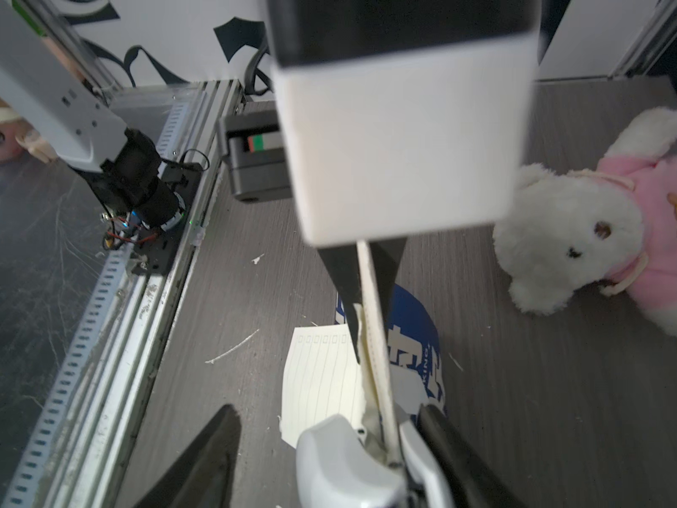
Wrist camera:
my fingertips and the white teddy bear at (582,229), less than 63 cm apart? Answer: yes
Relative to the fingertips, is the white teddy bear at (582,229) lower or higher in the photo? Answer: higher
